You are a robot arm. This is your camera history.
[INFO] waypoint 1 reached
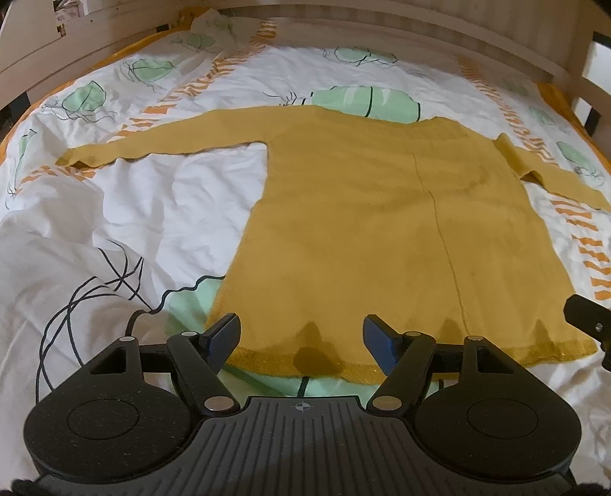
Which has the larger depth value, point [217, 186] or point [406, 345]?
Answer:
point [217, 186]
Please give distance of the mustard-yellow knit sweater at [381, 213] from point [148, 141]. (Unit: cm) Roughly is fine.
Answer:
37
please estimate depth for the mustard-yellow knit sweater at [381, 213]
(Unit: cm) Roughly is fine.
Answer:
28
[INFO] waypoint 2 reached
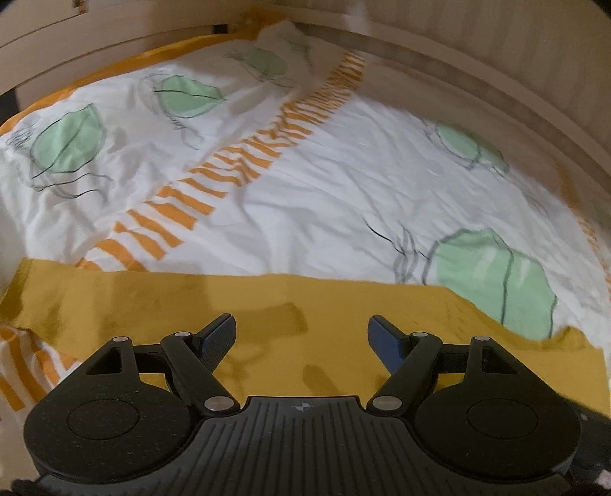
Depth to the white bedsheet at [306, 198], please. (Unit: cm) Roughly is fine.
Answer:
35
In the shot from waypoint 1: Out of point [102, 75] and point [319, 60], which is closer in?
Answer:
point [102, 75]
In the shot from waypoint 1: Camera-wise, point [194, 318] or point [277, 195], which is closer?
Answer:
point [194, 318]
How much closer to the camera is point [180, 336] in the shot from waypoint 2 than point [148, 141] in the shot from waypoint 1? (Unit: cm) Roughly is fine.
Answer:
28
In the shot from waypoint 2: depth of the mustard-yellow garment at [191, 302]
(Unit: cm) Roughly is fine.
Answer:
22
